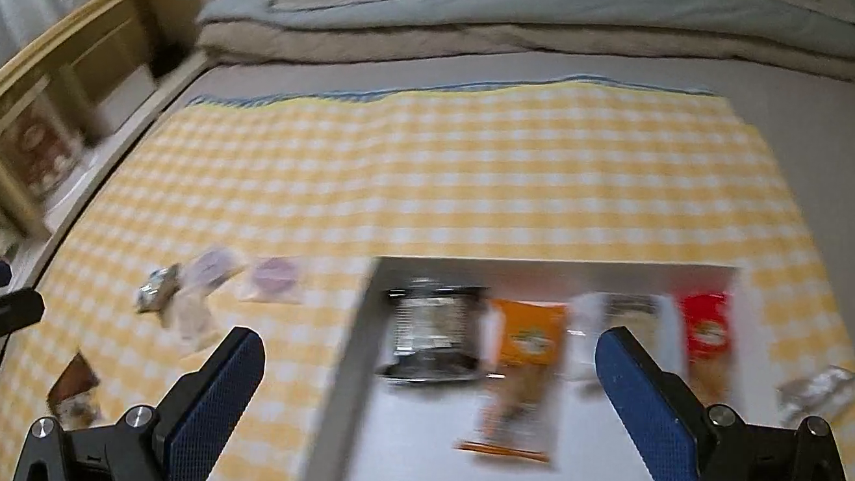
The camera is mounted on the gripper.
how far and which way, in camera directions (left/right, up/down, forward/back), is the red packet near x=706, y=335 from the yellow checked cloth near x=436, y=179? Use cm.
right by 20.6 centimeters, down by 13.5 centimeters and back by 21.1 centimeters

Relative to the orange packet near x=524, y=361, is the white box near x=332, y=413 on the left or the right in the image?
left

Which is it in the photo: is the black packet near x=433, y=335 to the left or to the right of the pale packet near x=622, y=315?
left

